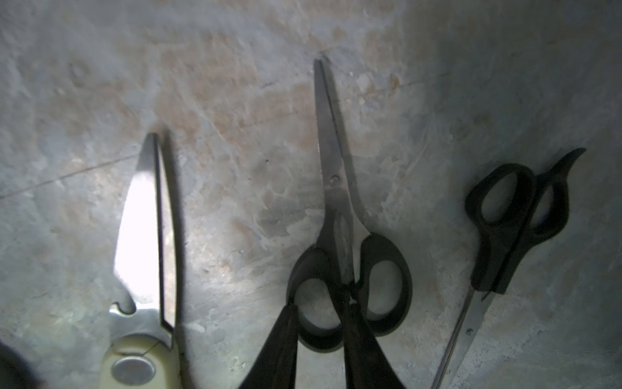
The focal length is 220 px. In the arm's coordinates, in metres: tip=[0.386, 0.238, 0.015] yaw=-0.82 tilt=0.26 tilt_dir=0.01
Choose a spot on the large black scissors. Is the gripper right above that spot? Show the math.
Large black scissors: pixel (344, 273)
Going straight down, the gripper lands at: (312, 297)
Error right in the picture ≈ 0.014 m
Error up in the picture ≈ 0.013 m
Picture right, in the arm's axes = (cos(yaw), sin(yaw)) = (cos(-0.82), sin(-0.82)) = (0.682, -0.731)
Picture up, in the arm's axes = (-sin(yaw), cos(yaw)) = (0.731, 0.682)
Move = error right × picture right + error up × picture up = 0.014 × (0.682, -0.731) + 0.013 × (0.731, 0.682) = (0.019, -0.001) m
New position = tip + move = (0.386, 0.238) + (0.019, -0.001) = (0.405, 0.237) m
Length of the move = √(0.019² + (-0.001)²) = 0.019 m
Lined up (within 0.02 m)? 0.019 < 0.02, so yes
